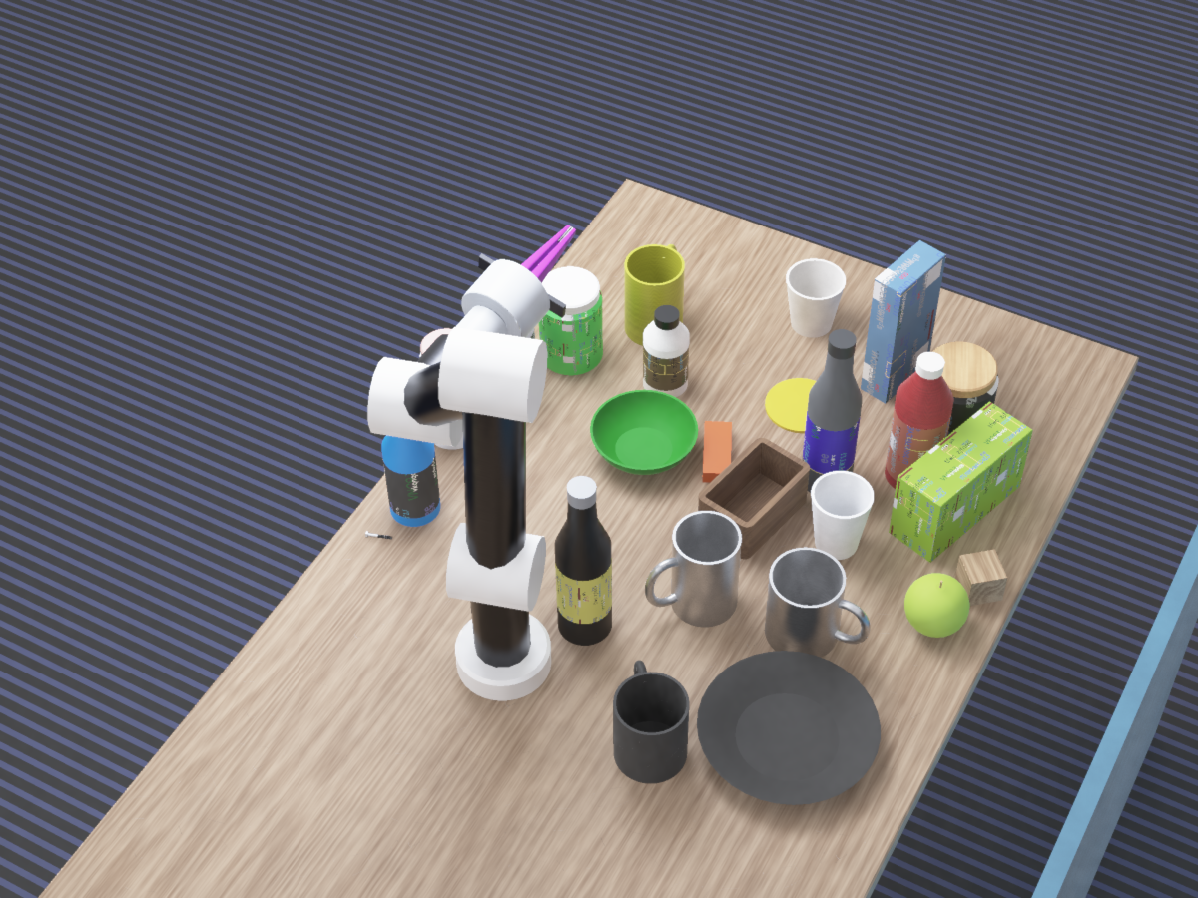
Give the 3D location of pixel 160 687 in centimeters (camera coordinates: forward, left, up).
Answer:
(297.7, 67.1, -36.5)

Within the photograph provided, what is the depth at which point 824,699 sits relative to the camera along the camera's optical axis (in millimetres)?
2067

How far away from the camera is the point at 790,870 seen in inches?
76.39

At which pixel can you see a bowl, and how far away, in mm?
[644,431], 2330 mm

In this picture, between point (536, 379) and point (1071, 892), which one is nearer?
point (536, 379)

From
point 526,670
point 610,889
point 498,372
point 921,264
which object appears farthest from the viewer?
point 921,264

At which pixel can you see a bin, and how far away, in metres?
(758,492), 2.266 metres

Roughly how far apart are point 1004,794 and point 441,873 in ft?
3.836

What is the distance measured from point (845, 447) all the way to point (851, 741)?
0.352 metres

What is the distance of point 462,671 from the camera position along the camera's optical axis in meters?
2.071

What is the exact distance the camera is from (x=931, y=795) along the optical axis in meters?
2.837

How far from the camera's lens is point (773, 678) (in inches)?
81.95

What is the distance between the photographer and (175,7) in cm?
414.2

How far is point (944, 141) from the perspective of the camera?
3.823m

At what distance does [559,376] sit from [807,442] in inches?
13.63

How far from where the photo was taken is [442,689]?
2.089 m

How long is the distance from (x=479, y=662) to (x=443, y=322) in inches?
59.34

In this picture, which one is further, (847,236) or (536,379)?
(847,236)

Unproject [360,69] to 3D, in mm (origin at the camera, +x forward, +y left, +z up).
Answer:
(3994, 488, 779)
